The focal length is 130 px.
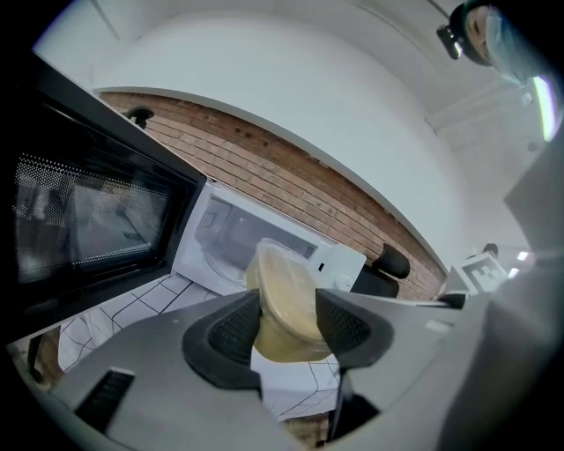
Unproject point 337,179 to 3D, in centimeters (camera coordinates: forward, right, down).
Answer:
(78.6, 34.7, -29.2)

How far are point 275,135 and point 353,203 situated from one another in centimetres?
66.1

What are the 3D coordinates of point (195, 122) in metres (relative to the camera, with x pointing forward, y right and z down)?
(0.632, -0.564, -0.656)

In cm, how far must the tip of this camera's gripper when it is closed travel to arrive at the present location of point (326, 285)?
21.7

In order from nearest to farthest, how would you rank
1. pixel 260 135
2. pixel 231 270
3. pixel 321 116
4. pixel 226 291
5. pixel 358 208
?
pixel 226 291 < pixel 231 270 < pixel 321 116 < pixel 260 135 < pixel 358 208

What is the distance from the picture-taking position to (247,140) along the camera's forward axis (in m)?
0.69

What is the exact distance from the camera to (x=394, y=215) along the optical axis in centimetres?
81.4

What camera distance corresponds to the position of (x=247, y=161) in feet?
2.30

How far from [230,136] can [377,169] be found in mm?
914

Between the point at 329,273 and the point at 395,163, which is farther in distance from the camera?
the point at 395,163

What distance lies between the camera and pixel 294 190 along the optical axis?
29.50 inches

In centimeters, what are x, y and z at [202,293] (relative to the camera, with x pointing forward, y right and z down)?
(26.9, -19.4, 16.5)

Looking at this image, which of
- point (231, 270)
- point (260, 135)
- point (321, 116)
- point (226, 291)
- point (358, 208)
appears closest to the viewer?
point (226, 291)

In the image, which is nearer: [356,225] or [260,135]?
[260,135]

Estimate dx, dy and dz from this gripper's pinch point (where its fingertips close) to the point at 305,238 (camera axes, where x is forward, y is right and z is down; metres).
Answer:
(0.194, 0.043, -0.023)

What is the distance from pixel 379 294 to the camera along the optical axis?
2.421ft

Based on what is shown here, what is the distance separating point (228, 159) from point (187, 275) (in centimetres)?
65.3

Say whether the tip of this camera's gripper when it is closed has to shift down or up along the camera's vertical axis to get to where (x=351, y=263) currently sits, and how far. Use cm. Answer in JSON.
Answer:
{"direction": "down", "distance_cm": 4.0}

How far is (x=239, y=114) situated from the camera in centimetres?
59.9

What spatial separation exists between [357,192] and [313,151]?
1.326ft

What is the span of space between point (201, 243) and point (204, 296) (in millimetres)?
170

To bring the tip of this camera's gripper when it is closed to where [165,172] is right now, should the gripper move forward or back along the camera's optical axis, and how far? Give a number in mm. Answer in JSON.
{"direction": "forward", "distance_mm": 36}

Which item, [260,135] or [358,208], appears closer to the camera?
[260,135]

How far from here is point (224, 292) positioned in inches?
11.16

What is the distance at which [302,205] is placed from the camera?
760mm

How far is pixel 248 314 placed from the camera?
74 millimetres

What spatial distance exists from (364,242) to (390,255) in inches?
7.86
